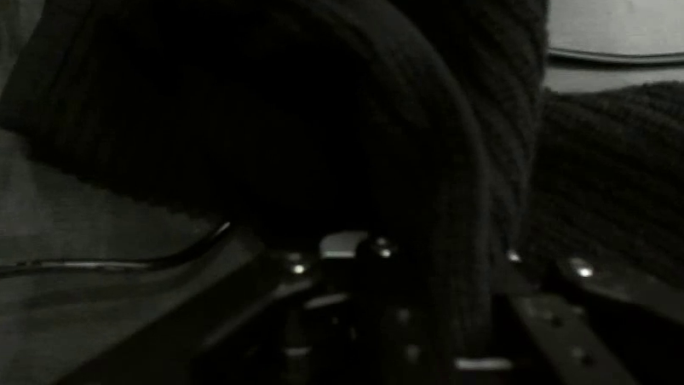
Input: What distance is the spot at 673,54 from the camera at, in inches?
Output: approximately 9 inches
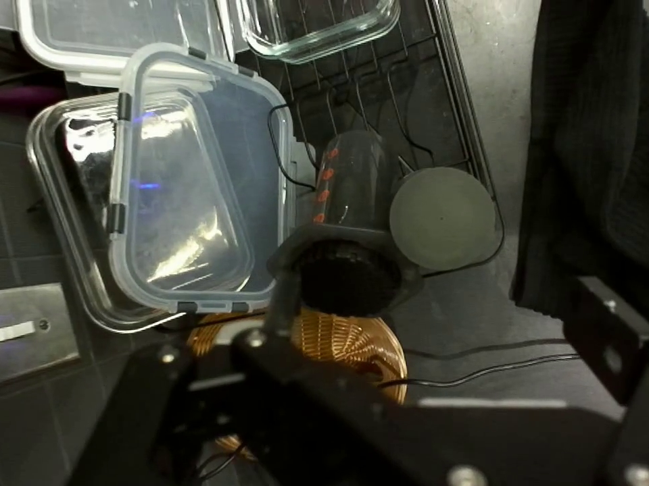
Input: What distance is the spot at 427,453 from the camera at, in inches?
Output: approximately 3 inches
